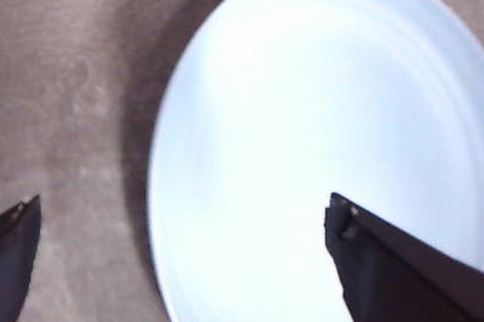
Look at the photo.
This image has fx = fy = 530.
**Left or right of the gripper: the plate located at (333, 175)?**
right

**Forward distance along the gripper's pointing direction, fingertips to the plate located at (333, 175)?**
98 mm

